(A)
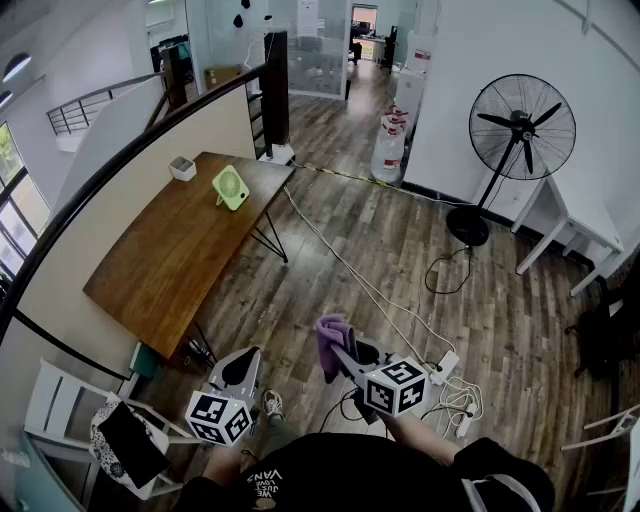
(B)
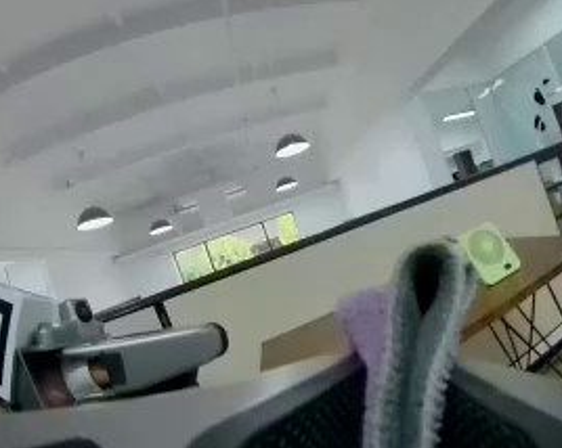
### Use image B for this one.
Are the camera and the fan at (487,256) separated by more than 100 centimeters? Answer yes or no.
No

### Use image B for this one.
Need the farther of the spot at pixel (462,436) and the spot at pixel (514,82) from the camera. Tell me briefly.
That would be the spot at pixel (514,82).

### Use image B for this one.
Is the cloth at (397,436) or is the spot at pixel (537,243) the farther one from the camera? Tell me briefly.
Farther: the spot at pixel (537,243)

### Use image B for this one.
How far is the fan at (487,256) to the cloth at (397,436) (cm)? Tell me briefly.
Straight line: 81.2 centimeters.

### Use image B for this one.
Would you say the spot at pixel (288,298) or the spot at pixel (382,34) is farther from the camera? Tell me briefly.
The spot at pixel (382,34) is the farther one.

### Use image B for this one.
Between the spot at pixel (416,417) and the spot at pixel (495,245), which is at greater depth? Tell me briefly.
The spot at pixel (495,245) is the more distant one.

